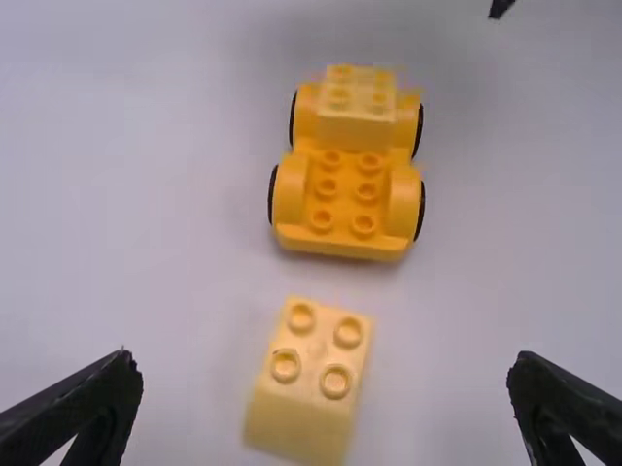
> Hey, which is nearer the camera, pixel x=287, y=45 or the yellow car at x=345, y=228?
The yellow car at x=345, y=228 is the nearer one.
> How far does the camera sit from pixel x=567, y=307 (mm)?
Looks like 151 millimetres.
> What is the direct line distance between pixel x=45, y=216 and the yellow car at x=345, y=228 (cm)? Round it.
Roughly 14 centimetres in a straight line.
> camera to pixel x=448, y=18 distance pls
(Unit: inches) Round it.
Approximately 10 inches.
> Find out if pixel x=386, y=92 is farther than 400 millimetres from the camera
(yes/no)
no
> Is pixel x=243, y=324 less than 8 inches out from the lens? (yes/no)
yes
